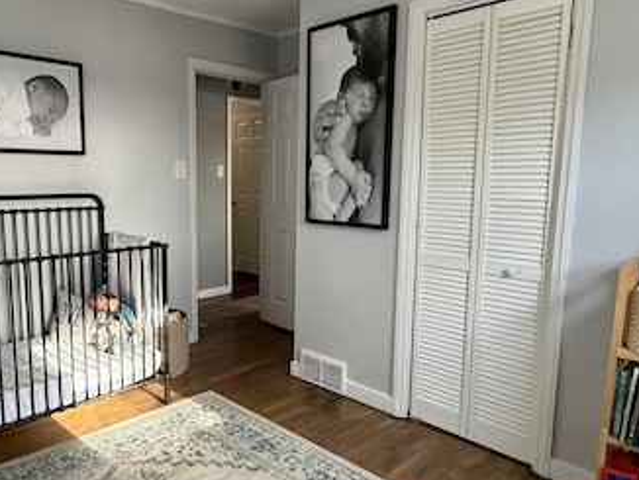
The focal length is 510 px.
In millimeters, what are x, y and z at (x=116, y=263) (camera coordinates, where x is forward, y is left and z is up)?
(2873, 1239, -143)

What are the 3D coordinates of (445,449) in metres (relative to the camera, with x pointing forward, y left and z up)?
(2.41, -0.54, -0.95)

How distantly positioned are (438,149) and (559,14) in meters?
0.67

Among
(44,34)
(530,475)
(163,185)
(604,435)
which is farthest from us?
(163,185)

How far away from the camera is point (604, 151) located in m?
2.05

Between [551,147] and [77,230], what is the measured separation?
8.34 ft

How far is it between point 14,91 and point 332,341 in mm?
2267

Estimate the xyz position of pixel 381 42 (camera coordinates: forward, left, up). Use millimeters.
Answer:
(2564, -265, 961)

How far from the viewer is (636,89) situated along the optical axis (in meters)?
1.98

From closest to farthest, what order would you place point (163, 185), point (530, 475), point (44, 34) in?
point (530, 475)
point (44, 34)
point (163, 185)

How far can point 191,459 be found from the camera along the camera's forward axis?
2089mm

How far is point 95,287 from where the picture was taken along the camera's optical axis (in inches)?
117

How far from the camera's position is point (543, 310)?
7.29ft

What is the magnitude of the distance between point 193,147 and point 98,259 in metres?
1.07

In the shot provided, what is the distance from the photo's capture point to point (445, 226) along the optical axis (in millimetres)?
2477

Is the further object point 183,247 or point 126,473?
point 183,247

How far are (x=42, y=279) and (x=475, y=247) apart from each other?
2.22m

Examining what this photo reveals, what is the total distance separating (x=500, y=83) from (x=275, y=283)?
2.33 m

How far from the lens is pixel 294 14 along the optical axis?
363 centimetres

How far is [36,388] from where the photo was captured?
2.17m

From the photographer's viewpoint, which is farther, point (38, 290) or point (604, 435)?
point (38, 290)

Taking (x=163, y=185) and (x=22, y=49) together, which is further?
(x=163, y=185)

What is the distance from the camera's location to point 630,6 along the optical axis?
77.7 inches
